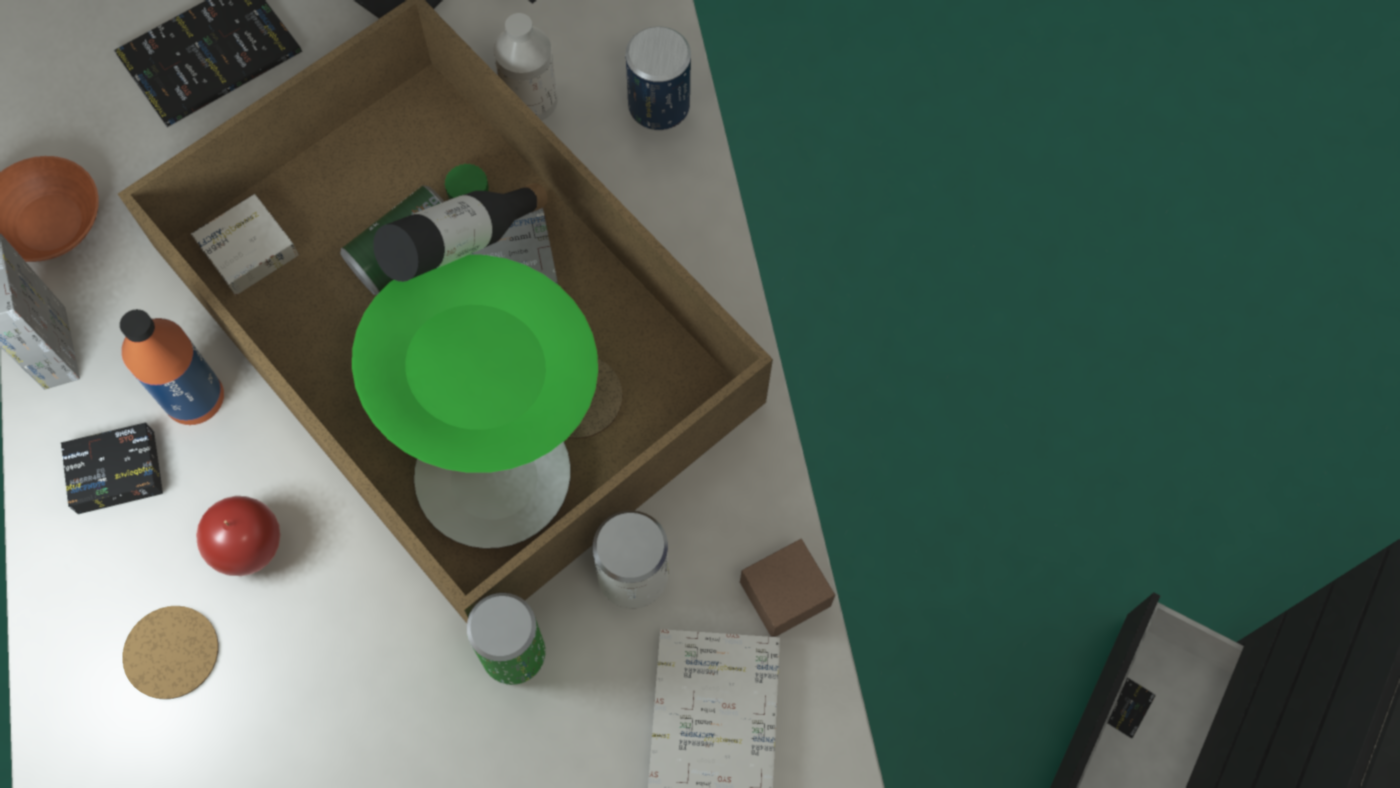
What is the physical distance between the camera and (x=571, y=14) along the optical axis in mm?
1822

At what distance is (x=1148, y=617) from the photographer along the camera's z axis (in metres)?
2.33

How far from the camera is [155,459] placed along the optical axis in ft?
5.19

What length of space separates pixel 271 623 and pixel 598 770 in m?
0.37

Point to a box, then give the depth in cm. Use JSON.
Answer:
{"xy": [245, 244], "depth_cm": 165.8}

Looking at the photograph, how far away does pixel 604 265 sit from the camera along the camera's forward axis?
168.9 centimetres

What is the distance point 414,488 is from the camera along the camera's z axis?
5.196 ft

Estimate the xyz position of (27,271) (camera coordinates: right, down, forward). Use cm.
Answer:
(-70.5, -12.8, 155.3)

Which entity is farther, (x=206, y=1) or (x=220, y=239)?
(x=206, y=1)

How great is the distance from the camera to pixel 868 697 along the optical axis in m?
2.44

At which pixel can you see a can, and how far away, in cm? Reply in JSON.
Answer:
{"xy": [506, 638], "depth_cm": 140.4}

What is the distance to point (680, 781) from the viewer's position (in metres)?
1.46

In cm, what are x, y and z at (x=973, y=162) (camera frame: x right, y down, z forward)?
(52.3, -44.3, 283.5)

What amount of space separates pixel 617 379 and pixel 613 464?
0.10 meters

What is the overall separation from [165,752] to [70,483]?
30.2 cm

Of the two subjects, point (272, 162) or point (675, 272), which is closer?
point (675, 272)

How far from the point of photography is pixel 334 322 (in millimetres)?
1656

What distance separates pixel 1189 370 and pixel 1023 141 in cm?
54.5

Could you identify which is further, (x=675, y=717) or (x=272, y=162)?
(x=272, y=162)
